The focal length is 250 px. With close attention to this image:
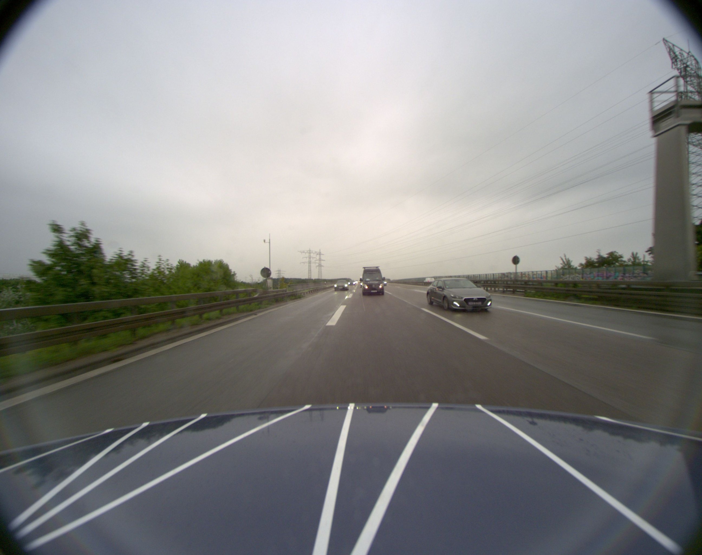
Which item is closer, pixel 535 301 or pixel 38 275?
pixel 38 275

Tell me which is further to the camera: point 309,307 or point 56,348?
point 309,307

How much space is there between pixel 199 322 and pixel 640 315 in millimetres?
16280

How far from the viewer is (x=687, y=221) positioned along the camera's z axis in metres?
9.36

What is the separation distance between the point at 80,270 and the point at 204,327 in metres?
5.63

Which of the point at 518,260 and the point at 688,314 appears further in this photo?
the point at 518,260

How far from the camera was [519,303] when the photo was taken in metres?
13.7

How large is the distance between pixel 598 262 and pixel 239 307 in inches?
2144

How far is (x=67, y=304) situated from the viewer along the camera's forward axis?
29.9ft

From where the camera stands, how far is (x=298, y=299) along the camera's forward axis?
19.7 m

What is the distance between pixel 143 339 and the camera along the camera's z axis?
6.75 meters

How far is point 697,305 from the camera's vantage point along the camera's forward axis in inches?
314

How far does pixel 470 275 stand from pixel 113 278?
75331 millimetres

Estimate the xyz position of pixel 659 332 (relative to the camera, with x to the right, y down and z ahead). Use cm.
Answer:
(821, 139, 660)

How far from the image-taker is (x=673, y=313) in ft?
28.2

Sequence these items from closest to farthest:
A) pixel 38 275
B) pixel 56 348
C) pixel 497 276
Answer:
pixel 56 348
pixel 38 275
pixel 497 276

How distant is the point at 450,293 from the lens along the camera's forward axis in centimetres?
1259

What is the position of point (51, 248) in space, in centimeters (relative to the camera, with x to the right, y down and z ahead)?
(-1102, -117, 904)

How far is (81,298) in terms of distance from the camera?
951 cm

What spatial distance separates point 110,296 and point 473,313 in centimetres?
1448

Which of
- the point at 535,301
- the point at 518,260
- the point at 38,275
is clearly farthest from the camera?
the point at 518,260

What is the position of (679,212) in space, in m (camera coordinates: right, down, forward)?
(12.64, -2.61, 9.52)

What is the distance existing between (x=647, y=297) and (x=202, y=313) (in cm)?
1660
